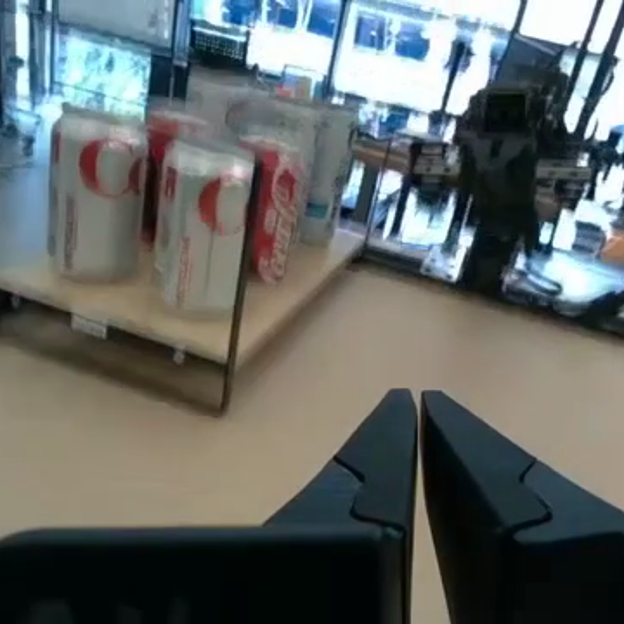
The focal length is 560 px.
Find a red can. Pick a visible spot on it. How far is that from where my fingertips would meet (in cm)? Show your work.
Where the fingertips would meet: pixel (416, 415), depth ≈ 11.0 cm
Red can: pixel (283, 182), depth ≈ 45.5 cm
Forward = object depth − fingertip depth = 45.5 − 11.0 = 34.5 cm
Right of the fingertips ≈ -7.5 cm
Down from the fingertips ≈ -12.8 cm
Straight-line distance = √(forward² + right² + down²) = √(34.5² + (-7.5)² + (-12.8)²) = 37.6 cm
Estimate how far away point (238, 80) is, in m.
0.56
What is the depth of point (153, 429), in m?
0.35
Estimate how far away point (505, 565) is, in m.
0.06
